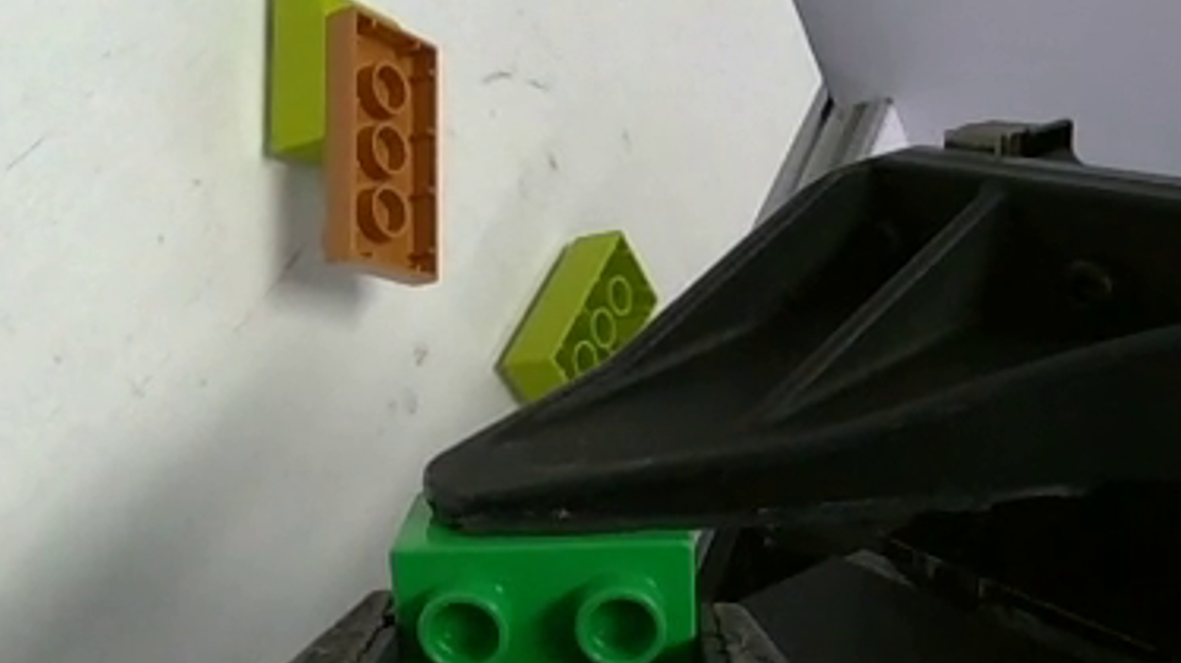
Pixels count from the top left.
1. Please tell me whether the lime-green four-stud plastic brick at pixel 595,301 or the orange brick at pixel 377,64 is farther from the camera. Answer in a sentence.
Between the lime-green four-stud plastic brick at pixel 595,301 and the orange brick at pixel 377,64, the one lying at greater depth is the lime-green four-stud plastic brick.
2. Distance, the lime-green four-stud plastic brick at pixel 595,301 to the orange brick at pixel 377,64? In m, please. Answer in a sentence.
From the lime-green four-stud plastic brick at pixel 595,301 to the orange brick at pixel 377,64 it is 0.123 m.
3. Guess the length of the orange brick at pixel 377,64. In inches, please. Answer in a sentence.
In real life, the orange brick at pixel 377,64 is about 2.5 in long.
